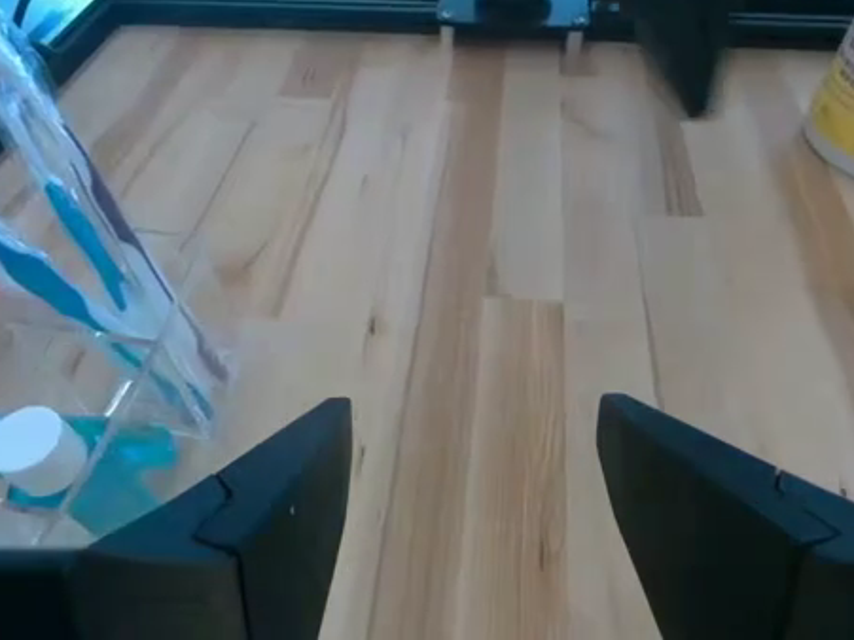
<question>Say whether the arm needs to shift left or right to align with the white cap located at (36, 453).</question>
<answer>Should be left.</answer>
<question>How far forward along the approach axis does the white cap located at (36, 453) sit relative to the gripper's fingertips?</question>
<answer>2.7in more.</answer>
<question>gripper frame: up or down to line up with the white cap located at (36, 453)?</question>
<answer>The gripper should go down.</answer>
